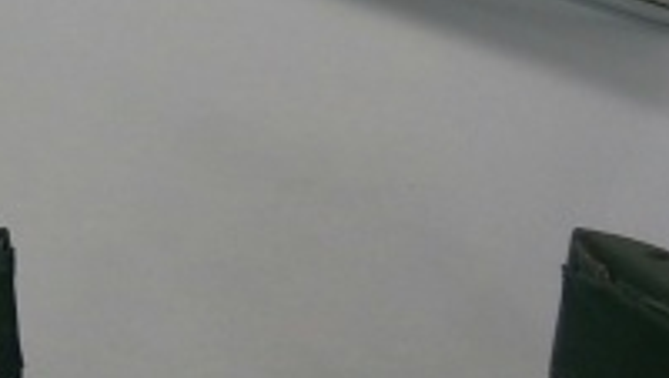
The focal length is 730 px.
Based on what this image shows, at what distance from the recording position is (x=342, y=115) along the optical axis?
0.674 ft

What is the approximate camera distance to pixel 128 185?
0.604ft

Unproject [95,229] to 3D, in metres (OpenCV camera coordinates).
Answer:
(-0.060, 0.010, 0.175)

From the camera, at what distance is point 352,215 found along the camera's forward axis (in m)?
0.183

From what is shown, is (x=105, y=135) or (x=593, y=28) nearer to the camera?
(x=105, y=135)

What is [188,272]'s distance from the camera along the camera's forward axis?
16.9cm

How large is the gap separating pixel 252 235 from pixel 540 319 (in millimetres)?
68

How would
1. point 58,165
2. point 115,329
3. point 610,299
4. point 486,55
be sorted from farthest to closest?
point 486,55 > point 58,165 > point 115,329 > point 610,299

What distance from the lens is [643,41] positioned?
23.2 centimetres

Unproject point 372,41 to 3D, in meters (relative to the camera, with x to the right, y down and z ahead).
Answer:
(0.011, -0.044, 0.226)

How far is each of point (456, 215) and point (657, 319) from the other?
10.6cm

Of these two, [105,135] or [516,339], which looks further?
[105,135]

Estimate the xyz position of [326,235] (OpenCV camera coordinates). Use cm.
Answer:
(-0.3, 1.2, 17.9)

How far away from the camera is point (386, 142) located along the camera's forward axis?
20.0cm

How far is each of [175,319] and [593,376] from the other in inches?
3.82

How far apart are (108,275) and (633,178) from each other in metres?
0.134

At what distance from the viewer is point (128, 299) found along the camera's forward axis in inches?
6.41

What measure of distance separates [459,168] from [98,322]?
0.326ft

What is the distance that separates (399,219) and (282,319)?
41 millimetres

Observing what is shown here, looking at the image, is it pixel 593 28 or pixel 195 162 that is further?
pixel 593 28

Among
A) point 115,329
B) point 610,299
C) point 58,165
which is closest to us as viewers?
point 610,299

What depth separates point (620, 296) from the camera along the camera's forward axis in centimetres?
8.5

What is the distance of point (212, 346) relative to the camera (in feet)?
0.516
